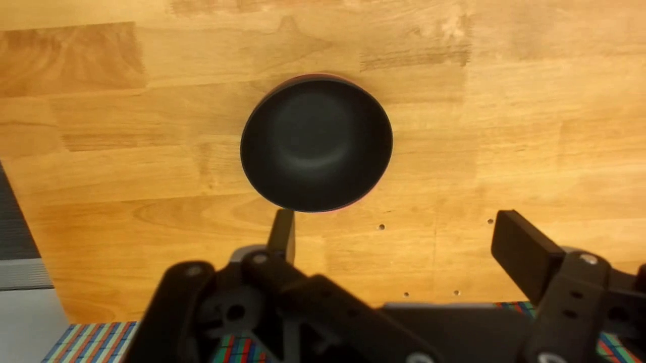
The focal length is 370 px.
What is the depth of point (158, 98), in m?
0.482
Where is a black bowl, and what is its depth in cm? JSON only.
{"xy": [317, 135], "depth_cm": 49.8}
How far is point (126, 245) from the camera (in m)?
0.568
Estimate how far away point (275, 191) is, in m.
0.476
